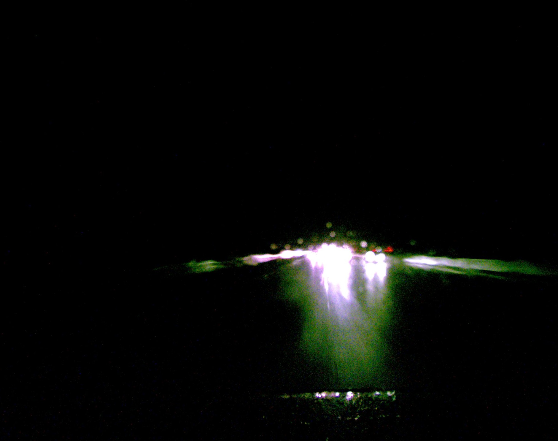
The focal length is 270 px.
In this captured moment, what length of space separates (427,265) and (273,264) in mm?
17265

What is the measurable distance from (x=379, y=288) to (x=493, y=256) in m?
8.54

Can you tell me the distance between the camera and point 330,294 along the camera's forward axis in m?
9.65

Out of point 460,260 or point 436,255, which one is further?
point 436,255

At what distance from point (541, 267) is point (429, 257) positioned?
12220 mm

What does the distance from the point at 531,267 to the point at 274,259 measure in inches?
1190

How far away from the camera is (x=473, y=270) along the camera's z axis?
14.8 metres

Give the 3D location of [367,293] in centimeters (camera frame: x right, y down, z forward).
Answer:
(327, 268, 947)

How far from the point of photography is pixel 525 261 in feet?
36.4

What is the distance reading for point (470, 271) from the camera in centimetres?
1482

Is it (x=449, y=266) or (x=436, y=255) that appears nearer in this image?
(x=449, y=266)

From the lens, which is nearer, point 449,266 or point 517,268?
point 517,268

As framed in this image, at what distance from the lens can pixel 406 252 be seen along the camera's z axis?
96.1ft

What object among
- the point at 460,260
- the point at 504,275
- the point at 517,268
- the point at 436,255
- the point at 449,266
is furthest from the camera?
the point at 436,255

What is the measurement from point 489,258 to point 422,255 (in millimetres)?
10423

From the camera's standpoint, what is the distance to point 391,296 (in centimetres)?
880

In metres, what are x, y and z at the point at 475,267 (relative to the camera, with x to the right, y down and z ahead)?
(11.74, 2.74, 14.64)

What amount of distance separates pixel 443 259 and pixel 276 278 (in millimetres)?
12917

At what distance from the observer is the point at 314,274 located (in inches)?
707

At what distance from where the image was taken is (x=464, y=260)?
52.6 feet

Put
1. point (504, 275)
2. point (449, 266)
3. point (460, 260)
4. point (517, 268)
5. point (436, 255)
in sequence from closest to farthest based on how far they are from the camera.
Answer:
point (517, 268)
point (504, 275)
point (460, 260)
point (449, 266)
point (436, 255)

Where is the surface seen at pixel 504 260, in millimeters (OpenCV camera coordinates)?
(11751, 2000, 12553)

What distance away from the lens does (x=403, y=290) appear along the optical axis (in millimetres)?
9782
